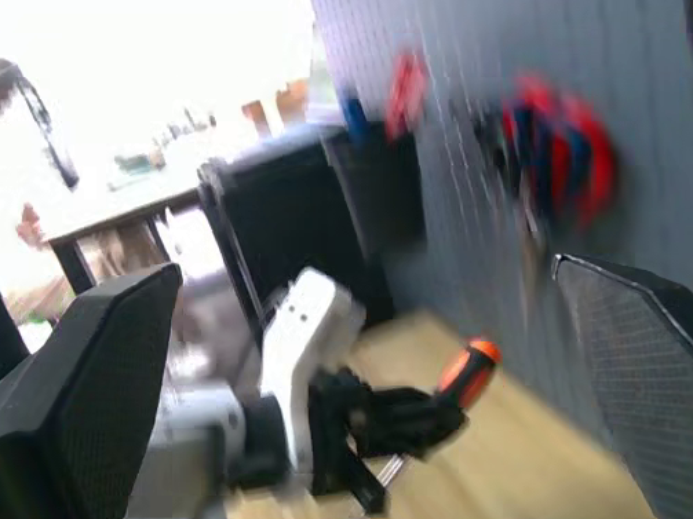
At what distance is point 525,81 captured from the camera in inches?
13.08

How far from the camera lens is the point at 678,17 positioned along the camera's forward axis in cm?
23.0

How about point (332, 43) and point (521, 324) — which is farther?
point (332, 43)

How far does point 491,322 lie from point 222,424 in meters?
0.30

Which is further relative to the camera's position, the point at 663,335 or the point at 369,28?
the point at 369,28

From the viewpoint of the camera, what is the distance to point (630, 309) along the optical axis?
0.277 feet

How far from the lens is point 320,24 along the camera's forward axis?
0.65m

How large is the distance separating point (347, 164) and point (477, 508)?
27.7 cm

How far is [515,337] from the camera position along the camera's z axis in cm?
47.7

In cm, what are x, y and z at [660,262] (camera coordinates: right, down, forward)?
(16.5, 0.1, 29.2)

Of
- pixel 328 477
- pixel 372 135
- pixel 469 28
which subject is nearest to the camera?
pixel 328 477

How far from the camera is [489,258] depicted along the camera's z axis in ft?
1.52

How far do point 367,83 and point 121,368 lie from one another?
1.759ft

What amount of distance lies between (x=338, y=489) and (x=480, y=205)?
9.75 inches

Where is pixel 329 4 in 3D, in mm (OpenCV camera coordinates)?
(-18, -286, 594)

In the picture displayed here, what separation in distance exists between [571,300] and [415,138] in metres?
0.41

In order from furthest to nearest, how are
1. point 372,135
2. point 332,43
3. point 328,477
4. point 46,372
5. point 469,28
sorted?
point 332,43
point 372,135
point 469,28
point 328,477
point 46,372

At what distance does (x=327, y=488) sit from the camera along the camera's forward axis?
305mm

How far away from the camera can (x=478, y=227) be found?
1.515ft

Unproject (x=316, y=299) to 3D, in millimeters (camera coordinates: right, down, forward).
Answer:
(-17, 22, 301)

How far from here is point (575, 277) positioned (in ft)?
0.34

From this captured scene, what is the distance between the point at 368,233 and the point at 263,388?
0.633 ft

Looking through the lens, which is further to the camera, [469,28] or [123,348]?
[469,28]
